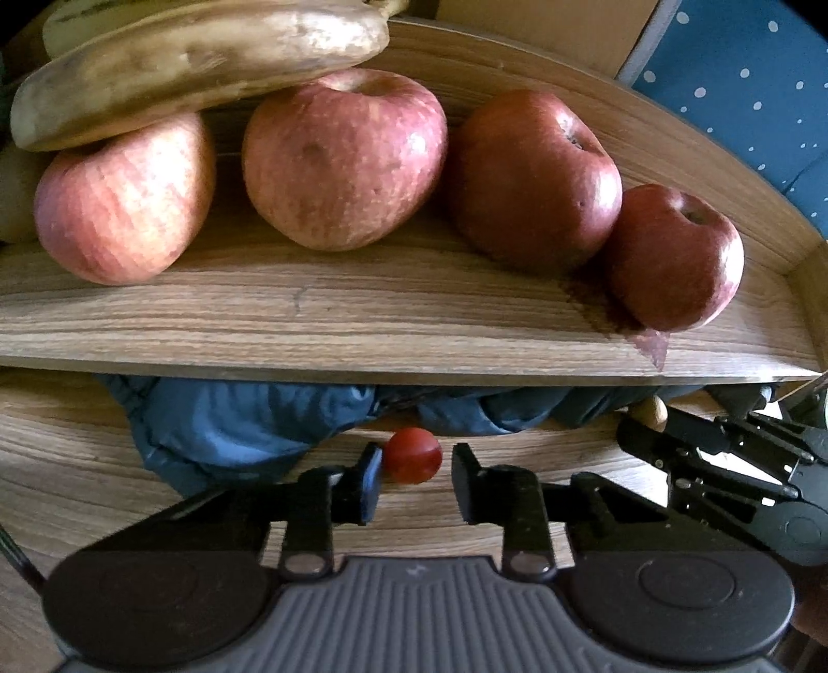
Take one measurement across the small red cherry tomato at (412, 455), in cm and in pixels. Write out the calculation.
True size ≈ 2.3 cm
Edges: (412, 427), (412, 483)
Size in the image = 483 - 427 = 56 px
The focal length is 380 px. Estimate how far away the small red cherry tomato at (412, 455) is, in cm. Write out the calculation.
Distance from the camera = focal length * true size / size in the image = 380 * 2.3 / 56 = 15.6 cm
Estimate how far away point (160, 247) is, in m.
0.092
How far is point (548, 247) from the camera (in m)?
0.122
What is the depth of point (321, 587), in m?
0.053
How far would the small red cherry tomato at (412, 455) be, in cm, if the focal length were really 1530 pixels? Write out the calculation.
Distance from the camera = focal length * true size / size in the image = 1530 * 2.3 / 56 = 62.8 cm
